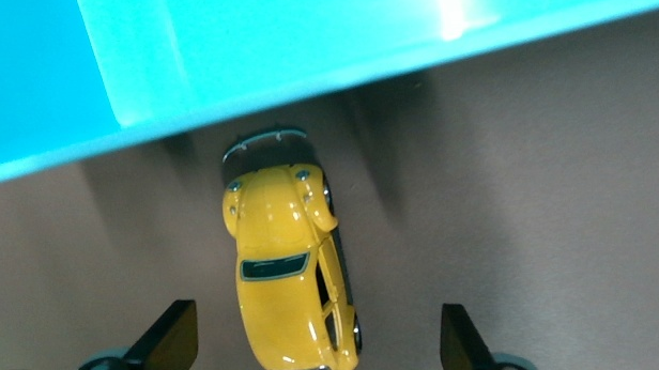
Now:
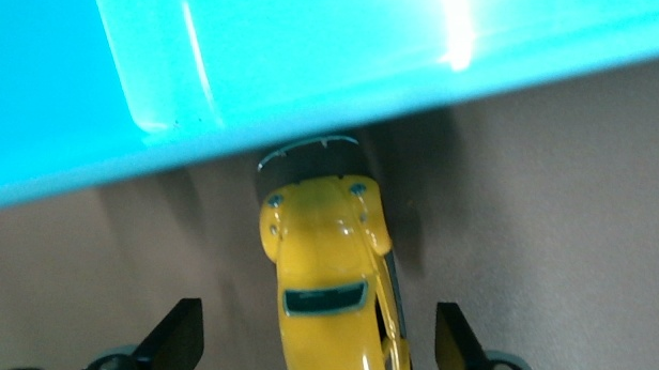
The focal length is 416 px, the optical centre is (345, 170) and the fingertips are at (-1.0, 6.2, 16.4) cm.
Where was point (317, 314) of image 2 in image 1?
[267, 279]
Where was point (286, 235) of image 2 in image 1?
[243, 215]
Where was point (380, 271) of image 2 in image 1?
[323, 244]
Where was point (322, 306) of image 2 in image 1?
[271, 273]
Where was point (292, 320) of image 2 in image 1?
[247, 285]
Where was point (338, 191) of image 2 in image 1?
[287, 177]
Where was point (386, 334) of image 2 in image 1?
[329, 297]
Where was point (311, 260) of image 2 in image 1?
[263, 235]
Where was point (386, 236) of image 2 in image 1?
[329, 215]
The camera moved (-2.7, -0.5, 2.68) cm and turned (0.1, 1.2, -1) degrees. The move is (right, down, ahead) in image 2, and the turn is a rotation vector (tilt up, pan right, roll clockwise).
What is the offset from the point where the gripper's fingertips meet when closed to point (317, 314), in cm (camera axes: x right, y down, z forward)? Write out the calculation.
Same point in image 1: (267, 279)
Lens distortion: small
Corrected for the turn = (267, 279) rotated by (-0.1, -1.2, 1) degrees = (256, 279)
Parallax in x = 256 - 317 = -61 px
Pixels from centre = 256 - 345 = -89 px
Depth = (focal length · move right - pixels from centre · move ahead) / parallax = (416 · (-2.7) - (-89) · 2.68) / (-61) = (-1123.2 - (-238.52)) / (-61) = -884.68 / (-61) = 14.5 cm
Right of the camera = (x - centre x) · depth / focal length = (317 - 345) · 14.5 / 416 = -1.0 cm
Down from the camera = (y - centre y) · depth / focal length = (314 - 170) · 14.5 / 416 = 5.0 cm
Offset = (right, down, depth) - fingertips = (-1.0, 5.0, 14.5) - (-1.0, 6.2, 16.4) = (0.0, -1.2, -1.9) cm
Would the fingertips close on that exact spot? maybe
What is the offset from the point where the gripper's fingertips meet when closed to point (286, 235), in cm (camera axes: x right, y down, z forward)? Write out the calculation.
Same point in image 1: (243, 215)
Lens distortion: small
Corrected for the turn = (243, 215) rotated by (-0.1, -1.2, 1) degrees = (233, 214)
Parallax in x = 233 - 286 = -53 px
Pixels from centre = 233 - 345 = -112 px
Depth = (focal length · move right - pixels from centre · move ahead) / parallax = (416 · (-2.7) - (-112) · 2.68) / (-53) = (-1123.2 - (-300.16)) / (-53) = -823.04 / (-53) = 15.5 cm
Right of the camera = (x - centre x) · depth / focal length = (286 - 345) · 15.5 / 416 = -2.2 cm
Down from the camera = (y - centre y) · depth / focal length = (235 - 170) · 15.5 / 416 = 2.4 cm
Offset = (right, down, depth) - fingertips = (-2.2, 2.4, 15.5) - (-1.0, 6.2, 16.4) = (-1.2, -3.8, -0.9) cm
Would the fingertips close on that exact spot? no
